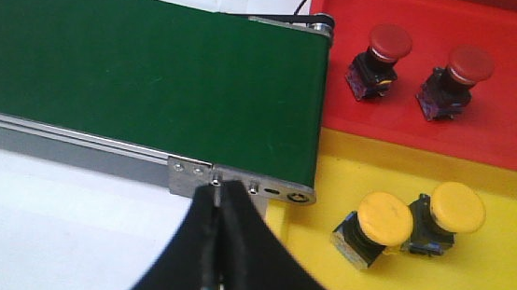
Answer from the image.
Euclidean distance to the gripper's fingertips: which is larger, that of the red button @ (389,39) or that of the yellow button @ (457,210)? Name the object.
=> red button
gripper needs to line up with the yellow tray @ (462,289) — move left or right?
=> right
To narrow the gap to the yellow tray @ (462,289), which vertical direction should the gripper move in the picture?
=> down
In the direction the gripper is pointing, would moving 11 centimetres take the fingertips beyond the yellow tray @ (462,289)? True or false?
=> False.
